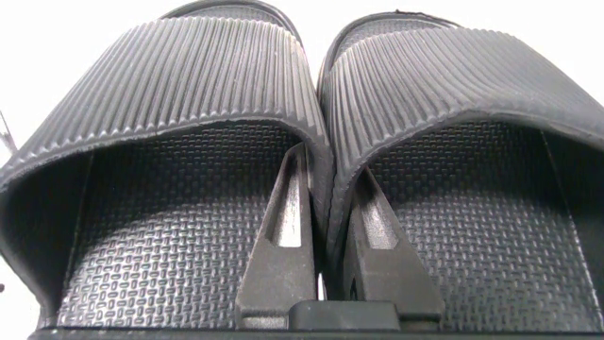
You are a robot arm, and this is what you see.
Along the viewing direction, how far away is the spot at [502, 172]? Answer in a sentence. The distance from the camera to the spot at [502, 172] is 14 cm.
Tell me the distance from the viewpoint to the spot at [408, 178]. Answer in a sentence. The camera sees the spot at [408, 178] at a depth of 13 cm.
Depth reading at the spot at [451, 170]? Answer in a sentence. The range from the camera to the spot at [451, 170] is 14 cm.
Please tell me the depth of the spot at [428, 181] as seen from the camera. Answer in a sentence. The camera is separated from the spot at [428, 181] by 13 cm.
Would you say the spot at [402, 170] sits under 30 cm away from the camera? yes
